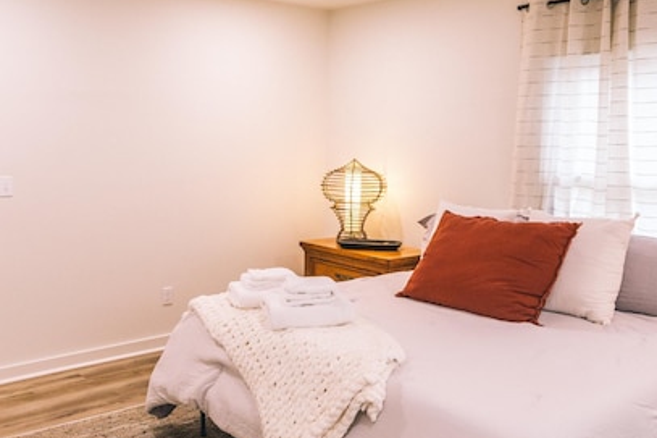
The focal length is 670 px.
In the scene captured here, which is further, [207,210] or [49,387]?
[207,210]

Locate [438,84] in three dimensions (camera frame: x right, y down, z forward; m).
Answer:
(0.73, -0.90, 4.52)

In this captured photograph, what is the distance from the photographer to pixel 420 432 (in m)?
2.03

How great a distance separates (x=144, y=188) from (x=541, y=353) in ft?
9.24

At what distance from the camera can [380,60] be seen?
4.90m

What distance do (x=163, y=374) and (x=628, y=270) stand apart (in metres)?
2.19

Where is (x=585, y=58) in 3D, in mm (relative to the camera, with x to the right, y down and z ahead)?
(1398, -872, 3707)

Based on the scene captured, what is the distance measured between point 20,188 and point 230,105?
155 cm

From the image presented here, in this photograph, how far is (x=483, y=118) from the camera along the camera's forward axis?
4272 mm

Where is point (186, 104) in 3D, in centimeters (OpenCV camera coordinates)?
(-96, -78, 453)

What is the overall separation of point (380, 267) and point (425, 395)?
2.21 metres

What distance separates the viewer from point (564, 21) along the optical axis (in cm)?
378

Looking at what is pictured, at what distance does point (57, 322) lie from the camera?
13.3 feet

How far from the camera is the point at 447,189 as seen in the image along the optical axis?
4.50m

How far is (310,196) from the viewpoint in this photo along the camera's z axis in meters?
5.34

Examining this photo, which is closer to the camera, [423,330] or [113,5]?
[423,330]

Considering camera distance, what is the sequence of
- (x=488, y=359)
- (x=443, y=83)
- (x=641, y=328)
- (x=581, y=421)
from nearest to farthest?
1. (x=581, y=421)
2. (x=488, y=359)
3. (x=641, y=328)
4. (x=443, y=83)

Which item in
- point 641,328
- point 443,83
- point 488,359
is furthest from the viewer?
point 443,83

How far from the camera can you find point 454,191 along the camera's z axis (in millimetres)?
4464

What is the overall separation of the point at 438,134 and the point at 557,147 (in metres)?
0.91

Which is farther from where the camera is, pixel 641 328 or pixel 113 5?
pixel 113 5

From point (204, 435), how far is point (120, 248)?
1.57 m

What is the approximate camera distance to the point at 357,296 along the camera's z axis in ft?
10.9
